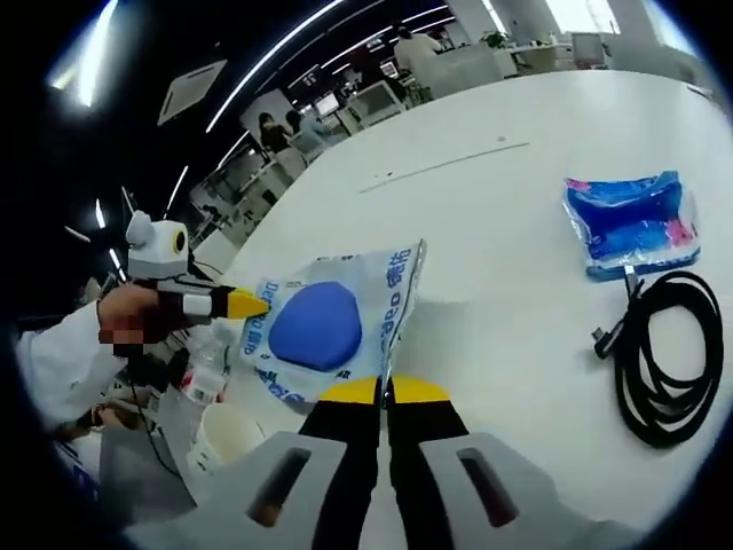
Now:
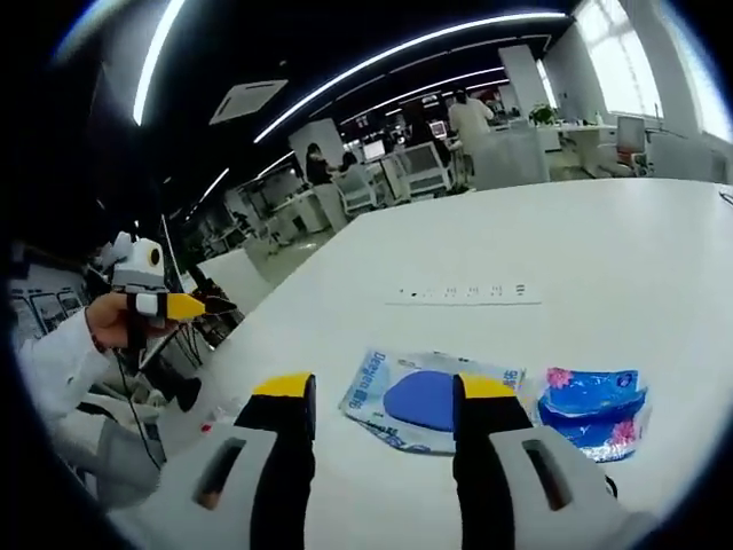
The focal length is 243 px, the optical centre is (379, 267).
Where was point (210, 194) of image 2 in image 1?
[176, 197]
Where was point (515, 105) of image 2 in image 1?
[465, 41]
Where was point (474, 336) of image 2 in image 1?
[465, 181]
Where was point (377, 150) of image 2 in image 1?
[330, 104]
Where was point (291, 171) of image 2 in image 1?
[250, 152]
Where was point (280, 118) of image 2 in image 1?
[226, 101]
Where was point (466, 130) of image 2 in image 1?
[416, 62]
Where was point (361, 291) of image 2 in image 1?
[334, 196]
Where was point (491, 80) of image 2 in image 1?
[436, 20]
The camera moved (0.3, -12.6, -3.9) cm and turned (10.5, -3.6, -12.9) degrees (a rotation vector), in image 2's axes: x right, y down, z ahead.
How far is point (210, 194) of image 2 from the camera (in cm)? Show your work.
In image 1: (176, 197)
Lens distortion: too large to triangulate
Estimated depth ≈ 426.3 cm
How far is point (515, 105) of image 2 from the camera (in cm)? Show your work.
In image 1: (465, 41)
Lens distortion: too large to triangulate
Estimated depth ≈ 394.4 cm
